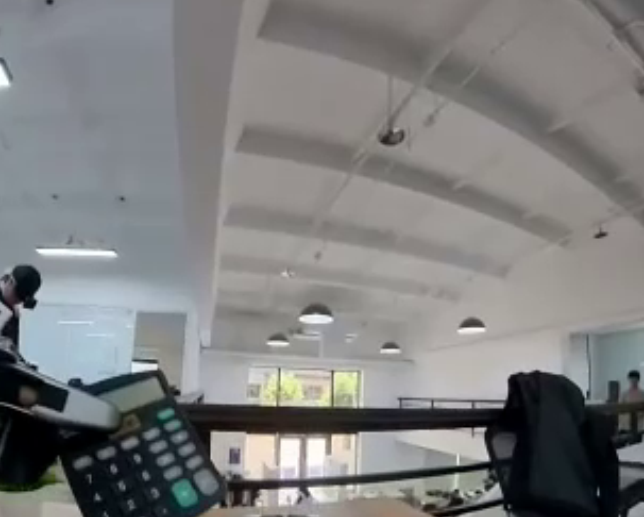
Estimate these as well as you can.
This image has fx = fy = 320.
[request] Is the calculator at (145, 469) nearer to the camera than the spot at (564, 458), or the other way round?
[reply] the calculator
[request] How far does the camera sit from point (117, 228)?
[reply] 5.18 m
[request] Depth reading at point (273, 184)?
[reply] 4.41 m
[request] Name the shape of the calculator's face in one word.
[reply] Rectangular
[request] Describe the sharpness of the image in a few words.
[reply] Soft and slightly blurry
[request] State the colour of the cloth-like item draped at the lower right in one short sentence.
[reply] The draped item is black.
